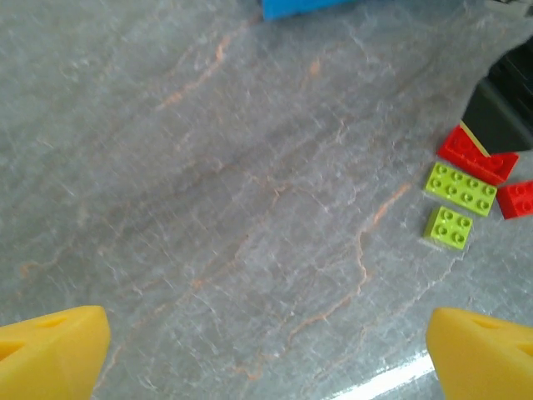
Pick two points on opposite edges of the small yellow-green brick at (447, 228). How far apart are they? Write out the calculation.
Actual size ≈ 3.1 cm
Opposite edges: (443, 243), (453, 212)
Apparent size = √((453 − 443)² + (243 − 212)²) = 33 px
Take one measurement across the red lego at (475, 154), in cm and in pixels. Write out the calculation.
Actual size ≈ 6.6 cm
Opposite edges: (446, 140), (510, 172)
Apparent size = √((510 − 446)² + (172 − 140)²) = 72 px
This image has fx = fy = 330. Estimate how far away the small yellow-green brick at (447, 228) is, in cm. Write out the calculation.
Distance = focal length × actual size ÷ apparent size = 330 × 3.1 ÷ 33 = 31.0 cm
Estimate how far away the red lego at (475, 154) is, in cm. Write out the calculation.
Distance = focal length × actual size ÷ apparent size = 330 × 6.6 ÷ 72 = 30.2 cm
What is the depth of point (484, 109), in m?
0.24
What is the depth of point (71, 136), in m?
0.37
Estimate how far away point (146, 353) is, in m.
0.31
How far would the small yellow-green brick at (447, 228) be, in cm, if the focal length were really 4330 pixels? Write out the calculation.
Distance = focal length × actual size ÷ apparent size = 4330 × 3.1 ÷ 33 = 406.8 cm
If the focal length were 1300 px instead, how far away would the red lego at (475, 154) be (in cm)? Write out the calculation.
Distance = focal length × actual size ÷ apparent size = 1300 × 6.6 ÷ 72 = 119.2 cm
